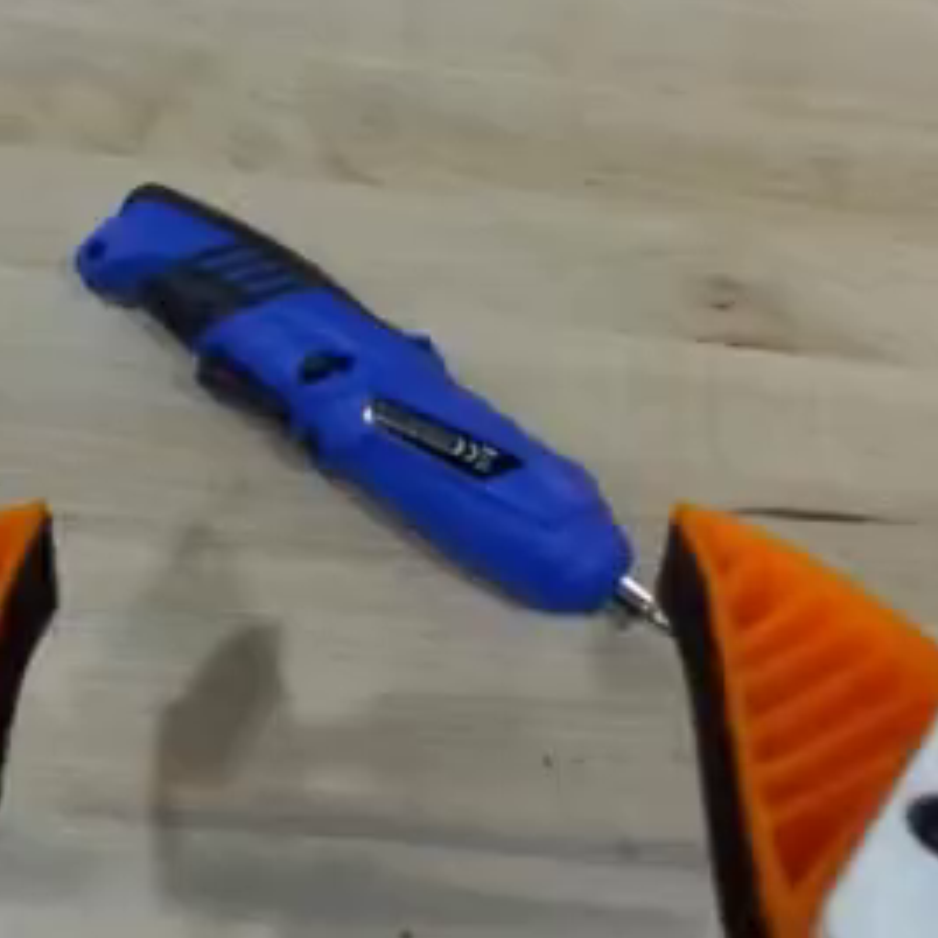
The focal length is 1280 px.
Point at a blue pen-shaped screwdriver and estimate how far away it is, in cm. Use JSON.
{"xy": [358, 411], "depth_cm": 40.5}
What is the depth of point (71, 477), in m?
0.435
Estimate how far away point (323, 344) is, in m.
0.410
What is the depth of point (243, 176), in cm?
46.3
